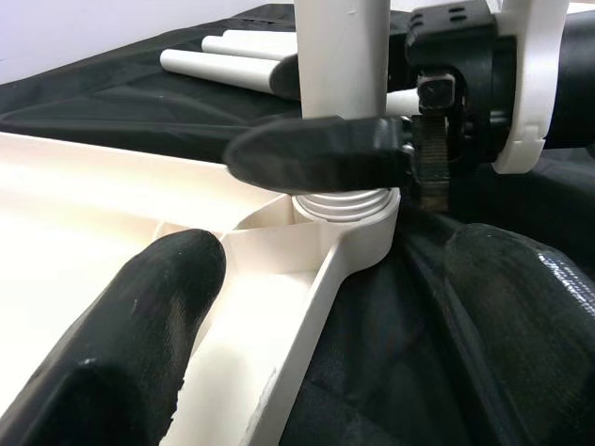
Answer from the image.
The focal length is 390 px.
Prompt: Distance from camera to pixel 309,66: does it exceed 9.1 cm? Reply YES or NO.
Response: YES

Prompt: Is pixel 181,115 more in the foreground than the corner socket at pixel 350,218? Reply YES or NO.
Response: NO

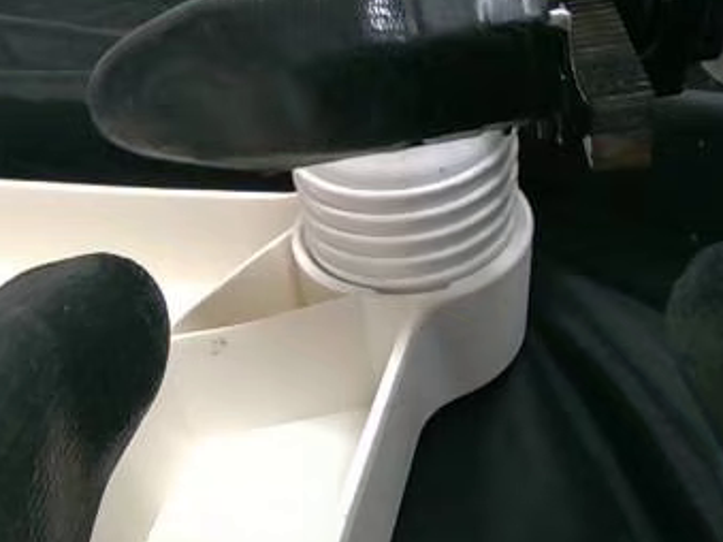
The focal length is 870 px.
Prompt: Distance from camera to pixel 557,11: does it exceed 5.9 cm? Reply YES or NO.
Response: YES

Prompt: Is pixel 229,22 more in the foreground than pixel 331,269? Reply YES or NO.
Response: YES

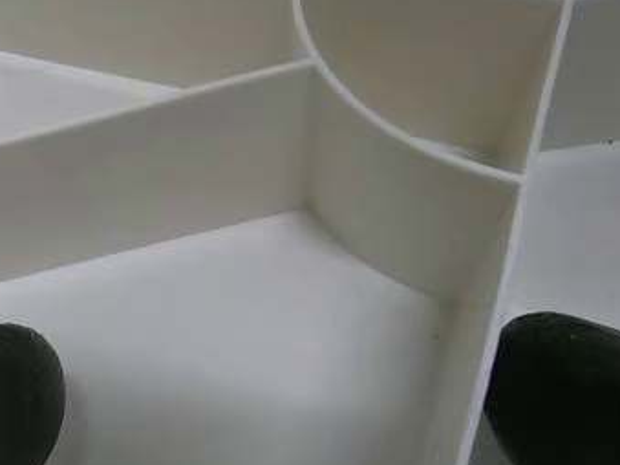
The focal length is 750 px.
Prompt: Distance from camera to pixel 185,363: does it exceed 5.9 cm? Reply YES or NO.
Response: YES

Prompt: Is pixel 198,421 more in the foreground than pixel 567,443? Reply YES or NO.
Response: NO

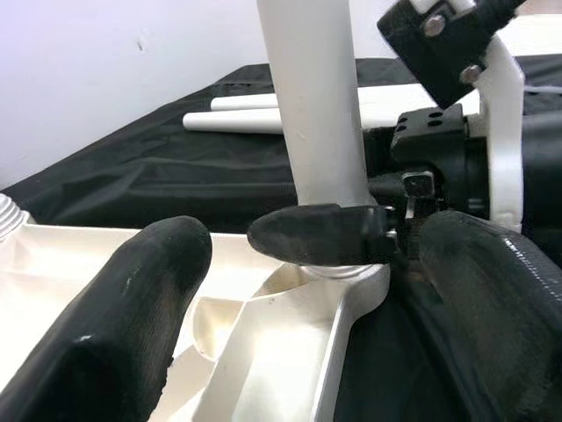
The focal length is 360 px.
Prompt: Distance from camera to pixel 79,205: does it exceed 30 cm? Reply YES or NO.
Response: YES

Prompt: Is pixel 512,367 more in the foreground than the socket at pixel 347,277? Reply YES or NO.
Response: YES

